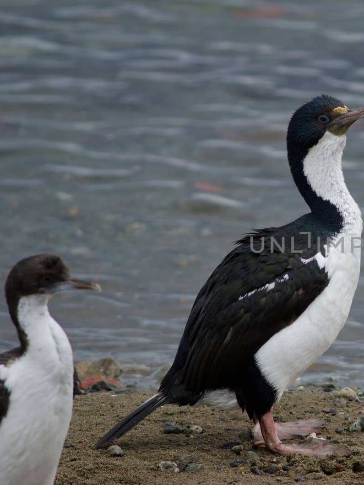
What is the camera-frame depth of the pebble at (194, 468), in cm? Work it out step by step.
Edges: (185, 467), (205, 468)
Actual span parallel to the image plane: about 11.6 cm
Span in pixels = sqrt((205 - 185)^2 + (468 - 467)^2) = 20 px
Focal length: about 1750 px
Distance from the camera = focal length * actual span / span in pixels = 1750 * 11.6 / 20 = 1015.0 cm
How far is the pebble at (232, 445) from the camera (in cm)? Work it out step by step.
Edges: (220, 446), (242, 442)
Actual span parallel to the image plane: about 13.9 cm
Span in pixels = sqrt((242 - 220)^2 + (446 - 442)^2) = 22 px
Distance from the camera = focal length * actual span / span in pixels = 1750 * 13.9 / 22 = 1105.7 cm
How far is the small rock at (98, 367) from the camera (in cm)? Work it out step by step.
Edges: (75, 368), (121, 368)
Actual span parallel to the image plane: about 36.7 cm
Span in pixels = 121 - 75 = 46 px
Distance from the camera = focal length * actual span / span in pixels = 1750 * 36.7 / 46 = 1396.2 cm
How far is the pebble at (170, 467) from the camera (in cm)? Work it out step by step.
Edges: (158, 465), (179, 469)
Actual span parallel to the image plane: about 12.9 cm
Span in pixels = sqrt((179 - 158)^2 + (469 - 465)^2) = 21 px
Distance from the camera = focal length * actual span / span in pixels = 1750 * 12.9 / 21 = 1075.0 cm
